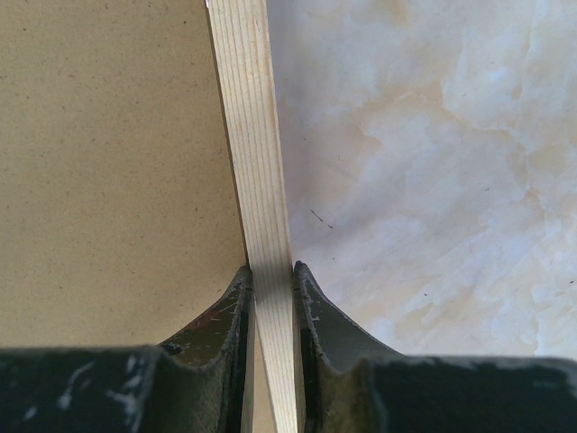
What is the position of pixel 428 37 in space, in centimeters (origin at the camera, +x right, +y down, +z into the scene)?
(4.6, -5.9, 12.9)

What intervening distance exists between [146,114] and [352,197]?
0.080m

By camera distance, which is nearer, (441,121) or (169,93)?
(169,93)

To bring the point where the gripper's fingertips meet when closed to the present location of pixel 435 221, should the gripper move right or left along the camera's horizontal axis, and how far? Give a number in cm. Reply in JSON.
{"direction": "right", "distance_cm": 6.5}

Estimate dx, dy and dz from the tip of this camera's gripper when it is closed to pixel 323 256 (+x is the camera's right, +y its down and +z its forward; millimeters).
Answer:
(19, -5, 15)

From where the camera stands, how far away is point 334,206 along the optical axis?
0.503ft

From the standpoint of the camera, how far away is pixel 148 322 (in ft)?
0.528

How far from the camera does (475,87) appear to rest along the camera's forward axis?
13.8 centimetres

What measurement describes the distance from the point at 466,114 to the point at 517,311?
10.9 cm

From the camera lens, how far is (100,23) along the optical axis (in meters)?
0.110

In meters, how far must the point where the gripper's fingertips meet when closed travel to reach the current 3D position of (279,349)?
0.044

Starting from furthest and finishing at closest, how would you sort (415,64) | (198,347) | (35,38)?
1. (415,64)
2. (35,38)
3. (198,347)

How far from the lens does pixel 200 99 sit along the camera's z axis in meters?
0.123

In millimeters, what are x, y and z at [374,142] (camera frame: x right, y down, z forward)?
(31, -27, 143)

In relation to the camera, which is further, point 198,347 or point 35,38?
point 35,38

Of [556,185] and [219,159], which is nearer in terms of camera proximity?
[219,159]

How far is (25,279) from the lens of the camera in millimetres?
145

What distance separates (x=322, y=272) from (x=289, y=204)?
0.118ft

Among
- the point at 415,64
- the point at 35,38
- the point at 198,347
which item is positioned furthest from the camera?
the point at 415,64

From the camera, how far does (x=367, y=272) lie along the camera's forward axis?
17.0 cm

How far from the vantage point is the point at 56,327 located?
15.6cm

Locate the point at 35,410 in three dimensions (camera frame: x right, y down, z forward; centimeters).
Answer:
(-2.0, 1.5, 3.0)

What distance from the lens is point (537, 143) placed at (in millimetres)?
151

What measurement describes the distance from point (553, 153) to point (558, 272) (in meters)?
0.063

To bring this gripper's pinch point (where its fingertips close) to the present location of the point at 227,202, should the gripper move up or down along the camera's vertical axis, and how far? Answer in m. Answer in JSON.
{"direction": "up", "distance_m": 0.027}

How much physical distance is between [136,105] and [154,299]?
7.6 cm

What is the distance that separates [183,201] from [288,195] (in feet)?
0.128
